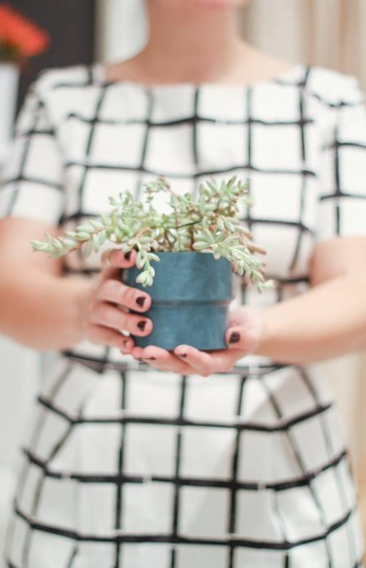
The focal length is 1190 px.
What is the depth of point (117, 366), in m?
1.46
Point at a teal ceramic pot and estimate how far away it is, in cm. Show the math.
Pixel: (187, 300)
Endpoints: (183, 343), (191, 253)
Apparent size = sqrt((191 - 183)**2 + (343 - 253)**2) = 90 px
Physical size ~ 8.8 cm
Distance from the camera = focal length * physical size / apparent size = 1190 * 8.8 / 90 = 116.4 cm
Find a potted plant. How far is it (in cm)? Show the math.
Pixel: (177, 257)
Endpoints: (91, 219), (261, 288)
Apparent size = sqrt((261 - 91)**2 + (288 - 219)**2) = 183 px
Physical size ~ 17.7 cm
Distance from the camera = focal length * physical size / apparent size = 1190 * 17.7 / 183 = 115.1 cm
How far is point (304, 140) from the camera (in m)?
1.49
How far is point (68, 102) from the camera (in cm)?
156.1
